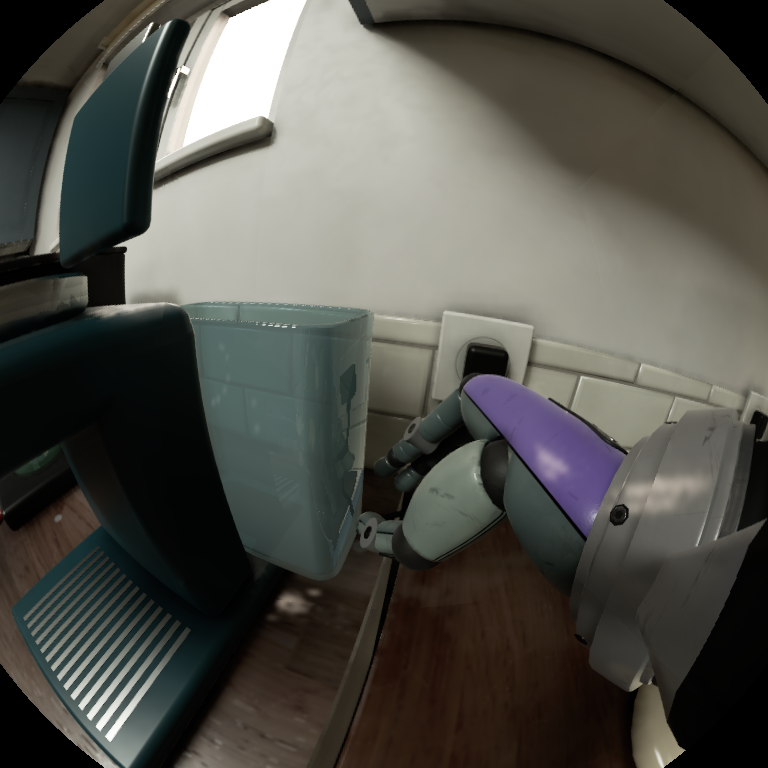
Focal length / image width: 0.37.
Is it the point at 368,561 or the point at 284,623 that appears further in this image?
the point at 368,561

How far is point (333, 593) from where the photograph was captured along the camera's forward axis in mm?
175

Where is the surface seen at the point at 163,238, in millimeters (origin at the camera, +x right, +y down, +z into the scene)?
(-329, -217, 298)

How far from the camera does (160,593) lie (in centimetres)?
11.6

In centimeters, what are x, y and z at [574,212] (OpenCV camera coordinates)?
(17.9, -16.1, 19.3)

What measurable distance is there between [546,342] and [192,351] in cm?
27.2

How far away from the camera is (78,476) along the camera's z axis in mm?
107

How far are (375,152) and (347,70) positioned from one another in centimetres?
13.5

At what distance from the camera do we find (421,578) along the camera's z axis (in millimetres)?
194

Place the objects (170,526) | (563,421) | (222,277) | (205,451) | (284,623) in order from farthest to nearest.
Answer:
(222,277)
(284,623)
(205,451)
(170,526)
(563,421)

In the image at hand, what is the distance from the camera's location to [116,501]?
0.083m

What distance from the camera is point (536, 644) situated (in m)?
0.125

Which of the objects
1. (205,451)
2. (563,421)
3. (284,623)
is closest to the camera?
(563,421)

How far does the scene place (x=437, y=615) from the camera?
161 mm

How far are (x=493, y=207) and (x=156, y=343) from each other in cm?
26.8

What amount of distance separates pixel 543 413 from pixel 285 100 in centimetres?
40.2

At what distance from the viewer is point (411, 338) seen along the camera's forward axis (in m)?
0.267

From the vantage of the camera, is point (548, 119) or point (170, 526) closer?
point (170, 526)

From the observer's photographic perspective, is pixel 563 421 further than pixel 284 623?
No

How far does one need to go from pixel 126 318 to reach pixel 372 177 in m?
0.249

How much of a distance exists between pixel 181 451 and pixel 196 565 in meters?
0.064

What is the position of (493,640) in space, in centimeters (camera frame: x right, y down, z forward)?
(7.9, 18.4, 13.6)

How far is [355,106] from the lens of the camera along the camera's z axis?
7.82 inches
